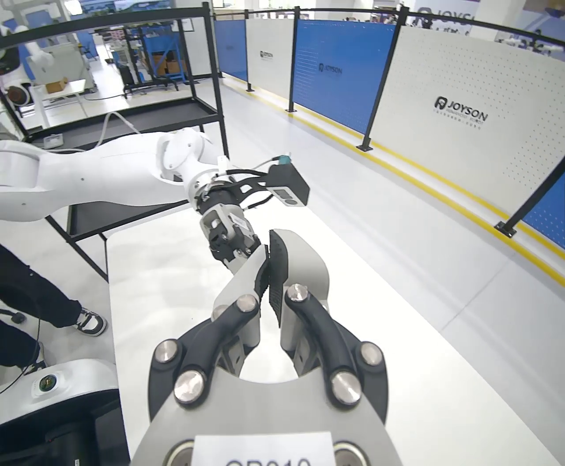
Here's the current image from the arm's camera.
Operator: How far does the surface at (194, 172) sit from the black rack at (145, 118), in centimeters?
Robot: Roughly 83.6cm in a straight line.
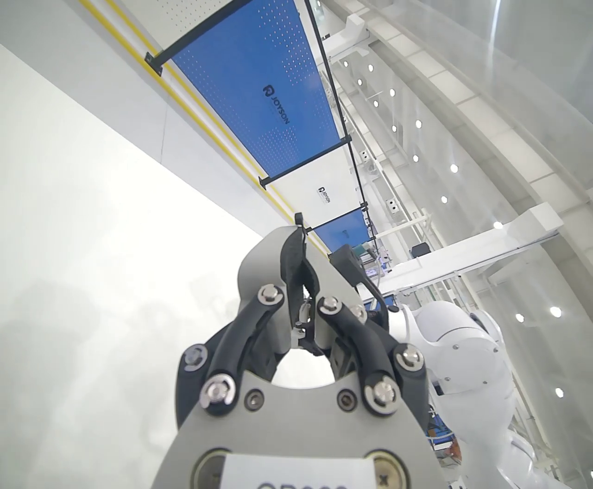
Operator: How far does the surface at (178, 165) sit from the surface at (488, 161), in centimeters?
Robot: Roughly 498.7cm in a straight line.
